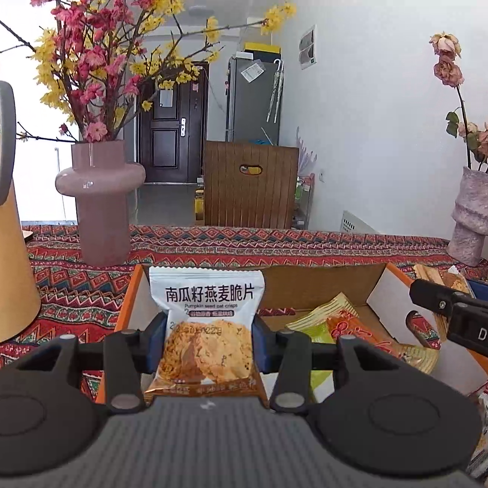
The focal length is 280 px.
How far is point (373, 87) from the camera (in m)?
1.05
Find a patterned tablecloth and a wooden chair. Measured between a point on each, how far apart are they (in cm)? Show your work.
Patterned tablecloth: at (250, 240), depth ~ 56.8 cm
Wooden chair: at (250, 184), depth ~ 112.1 cm
Difference across the image ~ 26.4 cm
Depth difference = 112.1 - 56.8 = 55.3 cm
Total distance = sqrt(difference across the image**2 + depth difference**2) = sqrt(26.4**2 + 55.3**2) = 61.3 cm
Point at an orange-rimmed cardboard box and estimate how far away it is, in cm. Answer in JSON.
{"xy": [313, 282], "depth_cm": 32.9}
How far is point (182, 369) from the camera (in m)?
0.12
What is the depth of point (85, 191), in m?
0.38
